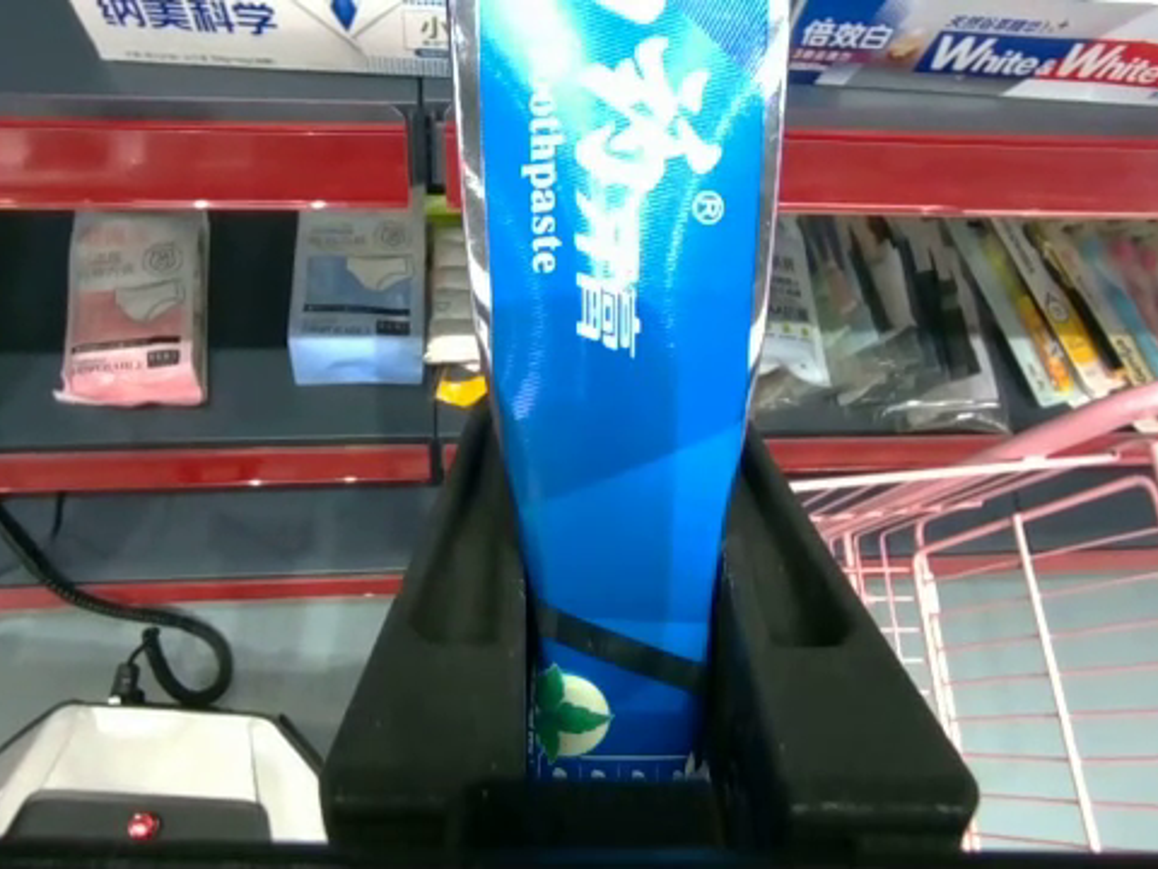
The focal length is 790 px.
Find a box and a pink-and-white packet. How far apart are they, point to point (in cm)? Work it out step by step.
Box: at (1142, 51), depth ≈ 34.9 cm
Pink-and-white packet: at (133, 363), depth ≈ 67.9 cm
Difference in the image plane ≈ 63.3 cm
Depth difference = 67.9 − 34.9 = 33.0 cm
Distance = √(difference in the image plane² + depth difference²) = √(63.3² + 33.0²) = 71.4 cm
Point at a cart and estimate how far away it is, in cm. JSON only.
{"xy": [1098, 648], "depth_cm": 122.9}
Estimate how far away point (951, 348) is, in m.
0.745
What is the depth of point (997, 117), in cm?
36.5
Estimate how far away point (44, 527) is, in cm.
102.9
